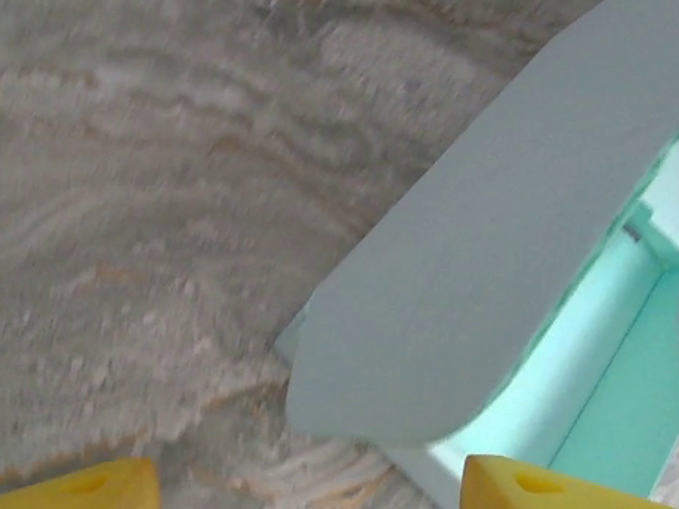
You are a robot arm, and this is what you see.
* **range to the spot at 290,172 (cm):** 21.0
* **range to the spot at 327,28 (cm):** 23.8
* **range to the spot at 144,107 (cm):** 19.8
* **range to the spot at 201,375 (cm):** 17.6
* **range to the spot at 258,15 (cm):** 22.8
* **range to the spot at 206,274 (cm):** 18.7
